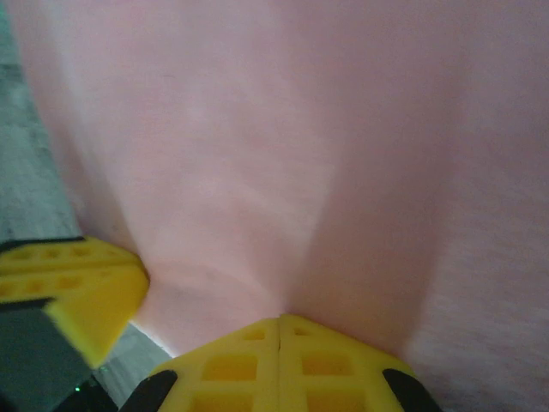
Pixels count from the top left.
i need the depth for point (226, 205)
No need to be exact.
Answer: Around 10 centimetres.
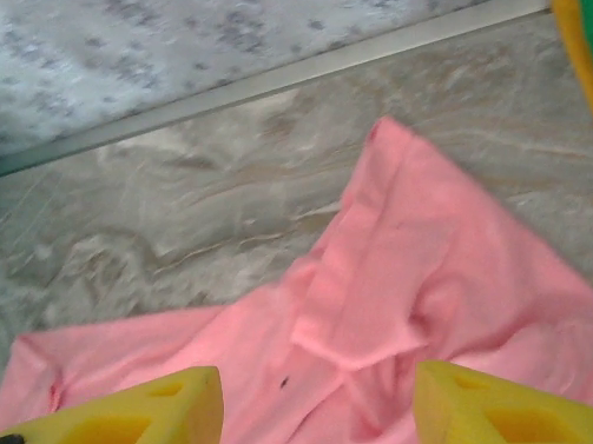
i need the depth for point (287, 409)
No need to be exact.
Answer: Around 29 centimetres.
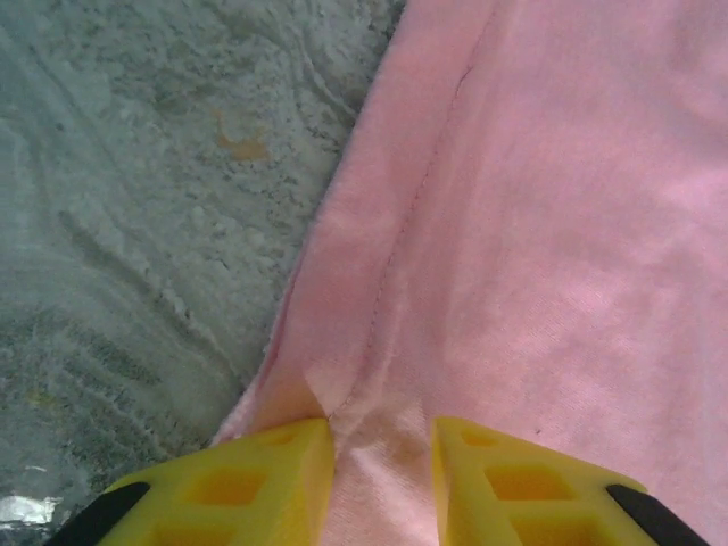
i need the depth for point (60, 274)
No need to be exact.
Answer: Around 7 centimetres.
